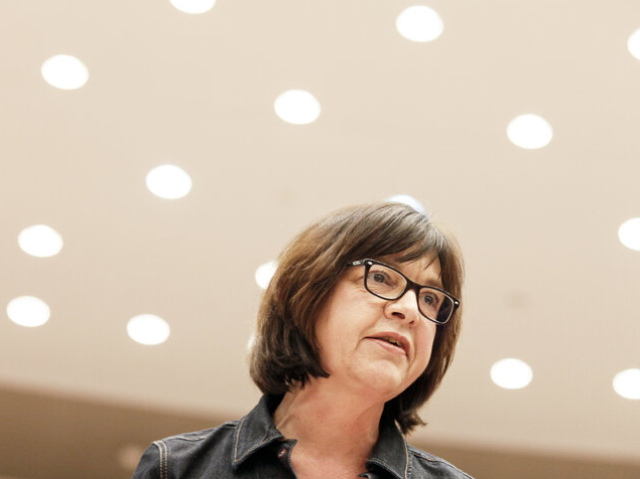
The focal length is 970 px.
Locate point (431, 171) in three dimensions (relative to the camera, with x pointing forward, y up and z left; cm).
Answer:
(490, 34, -56)

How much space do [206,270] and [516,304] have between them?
1761mm

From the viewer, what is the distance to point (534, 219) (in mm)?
5078

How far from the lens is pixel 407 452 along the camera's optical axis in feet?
5.03

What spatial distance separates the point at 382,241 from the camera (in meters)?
1.50

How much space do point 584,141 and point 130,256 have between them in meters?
2.52

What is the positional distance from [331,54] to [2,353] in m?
3.06

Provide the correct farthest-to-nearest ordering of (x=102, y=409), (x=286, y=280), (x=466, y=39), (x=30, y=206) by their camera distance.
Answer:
(x=102, y=409) → (x=30, y=206) → (x=466, y=39) → (x=286, y=280)

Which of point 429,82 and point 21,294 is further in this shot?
point 21,294

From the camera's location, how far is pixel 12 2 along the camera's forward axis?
426 centimetres

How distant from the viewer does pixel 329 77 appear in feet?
14.8

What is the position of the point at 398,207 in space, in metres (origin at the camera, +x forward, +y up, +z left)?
(1.55, 0.05, -0.13)

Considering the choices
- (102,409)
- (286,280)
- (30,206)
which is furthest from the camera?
(102,409)

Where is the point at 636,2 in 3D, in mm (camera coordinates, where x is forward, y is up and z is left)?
(4049, 983, -1311)

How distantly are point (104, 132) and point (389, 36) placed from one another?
1.53 metres

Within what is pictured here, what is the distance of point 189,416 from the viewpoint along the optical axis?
20.6ft

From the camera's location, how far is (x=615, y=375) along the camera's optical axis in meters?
5.68

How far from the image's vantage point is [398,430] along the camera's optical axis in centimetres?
156

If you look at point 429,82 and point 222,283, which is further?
point 222,283

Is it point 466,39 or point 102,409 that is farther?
point 102,409

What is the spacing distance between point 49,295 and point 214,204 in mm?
1227

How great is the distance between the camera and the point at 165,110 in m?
4.71

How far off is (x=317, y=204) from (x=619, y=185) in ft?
5.00
